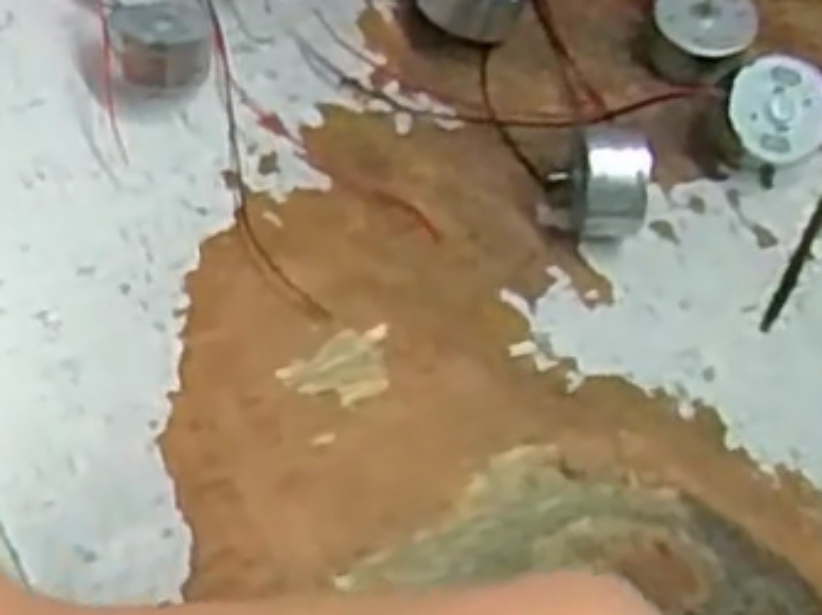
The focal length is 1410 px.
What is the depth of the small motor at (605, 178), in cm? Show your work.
Edge pixels: (598, 126), (598, 244)
True size ≈ 2.5 cm
Size in the image = 244 - 126 = 118 px
Distance from the camera = focal length * true size / size in the image = 1410 * 2.5 / 118 = 29.9 cm
